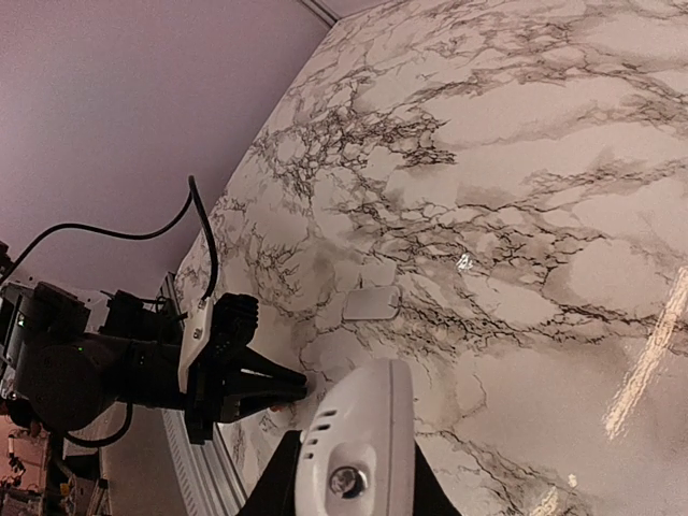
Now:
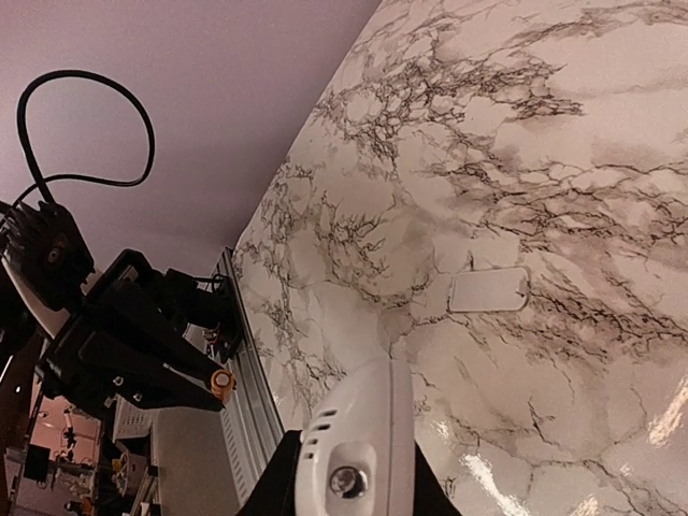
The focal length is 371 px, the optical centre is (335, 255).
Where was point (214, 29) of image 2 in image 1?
[165, 68]
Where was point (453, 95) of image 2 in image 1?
[360, 143]
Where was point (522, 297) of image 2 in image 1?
[395, 308]
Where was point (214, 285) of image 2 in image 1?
[158, 306]
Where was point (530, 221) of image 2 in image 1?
[405, 250]
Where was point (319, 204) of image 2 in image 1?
[250, 235]
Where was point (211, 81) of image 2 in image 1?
[159, 117]
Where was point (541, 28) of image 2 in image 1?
[436, 86]
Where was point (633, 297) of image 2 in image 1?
[476, 306]
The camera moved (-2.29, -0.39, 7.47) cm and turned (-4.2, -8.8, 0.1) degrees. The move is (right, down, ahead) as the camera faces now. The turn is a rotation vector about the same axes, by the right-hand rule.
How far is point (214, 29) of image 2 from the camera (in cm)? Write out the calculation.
Match in image 1: (165, 68)
Lens distortion: too large to triangulate
Depth by eye ≈ 60.4 cm
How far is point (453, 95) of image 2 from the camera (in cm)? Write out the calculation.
Match in image 1: (360, 143)
Lens distortion: too large to triangulate
Depth by eye ≈ 33.7 cm
